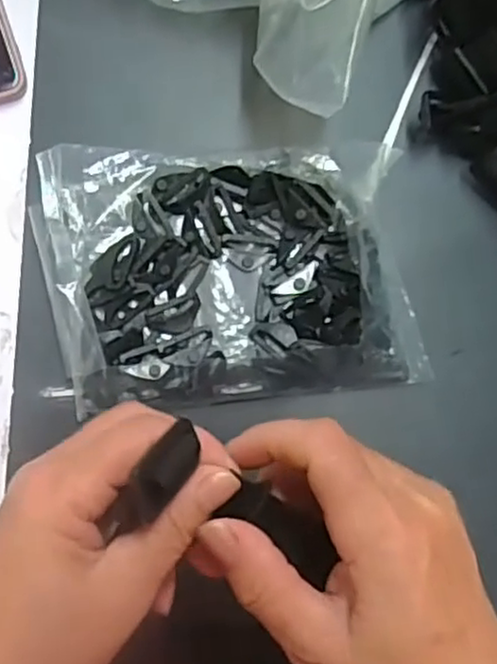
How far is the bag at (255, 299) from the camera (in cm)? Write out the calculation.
Edge pixels: (44, 281), (400, 281)
Physical size ~ 18.3 cm
Size in pixels = 400 - 44 = 356 px
Focal length ~ 700 px
Depth = focal length * physical size / size in pixels = 700 * 18.3 / 356 = 36.0 cm
